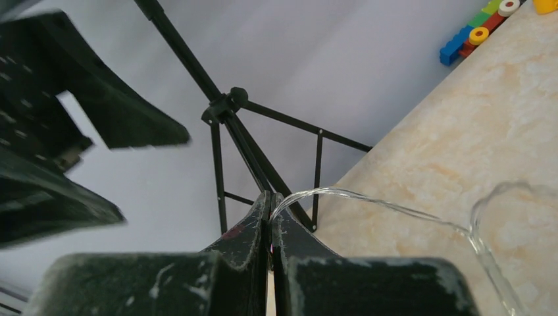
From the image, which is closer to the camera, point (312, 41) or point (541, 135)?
point (541, 135)

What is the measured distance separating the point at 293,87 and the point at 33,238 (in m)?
0.40

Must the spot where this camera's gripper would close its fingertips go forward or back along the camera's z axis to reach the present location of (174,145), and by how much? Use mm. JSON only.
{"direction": "forward", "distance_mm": 62}

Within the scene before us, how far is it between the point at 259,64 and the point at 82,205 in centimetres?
37.1

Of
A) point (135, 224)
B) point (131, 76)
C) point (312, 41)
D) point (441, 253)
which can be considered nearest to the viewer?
point (441, 253)

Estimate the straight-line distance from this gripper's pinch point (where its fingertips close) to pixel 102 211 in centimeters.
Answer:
8.6

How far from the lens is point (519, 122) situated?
0.33 m

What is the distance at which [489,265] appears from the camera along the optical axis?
259 millimetres

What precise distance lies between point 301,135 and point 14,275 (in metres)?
0.57

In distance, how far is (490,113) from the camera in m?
0.37

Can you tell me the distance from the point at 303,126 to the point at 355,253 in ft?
0.66

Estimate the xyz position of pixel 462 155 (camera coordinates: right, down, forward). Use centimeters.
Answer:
(23.2, -0.6, 35.7)

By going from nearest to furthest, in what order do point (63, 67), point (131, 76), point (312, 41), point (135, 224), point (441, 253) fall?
point (63, 67)
point (441, 253)
point (131, 76)
point (312, 41)
point (135, 224)

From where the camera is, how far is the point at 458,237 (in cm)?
29.4

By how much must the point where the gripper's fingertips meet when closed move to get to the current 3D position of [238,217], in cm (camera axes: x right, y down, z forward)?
(-7.1, 8.6, 37.6)

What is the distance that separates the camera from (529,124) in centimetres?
32.0

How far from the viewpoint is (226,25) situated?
0.43 m

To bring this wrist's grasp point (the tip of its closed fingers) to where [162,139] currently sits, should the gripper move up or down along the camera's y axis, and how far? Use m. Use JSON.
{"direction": "up", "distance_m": 0.035}

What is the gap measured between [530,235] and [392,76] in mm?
350

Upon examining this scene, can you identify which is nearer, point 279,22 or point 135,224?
point 279,22

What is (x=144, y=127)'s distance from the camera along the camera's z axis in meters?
0.21

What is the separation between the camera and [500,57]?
419 millimetres

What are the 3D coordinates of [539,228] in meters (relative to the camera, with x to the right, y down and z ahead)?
(0.232, 0.061, 0.250)

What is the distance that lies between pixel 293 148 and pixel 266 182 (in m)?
0.20

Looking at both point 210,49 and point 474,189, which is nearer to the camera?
point 474,189

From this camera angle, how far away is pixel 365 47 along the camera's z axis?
1.617 feet

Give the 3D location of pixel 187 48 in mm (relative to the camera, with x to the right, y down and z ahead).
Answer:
(-111, -135, 343)
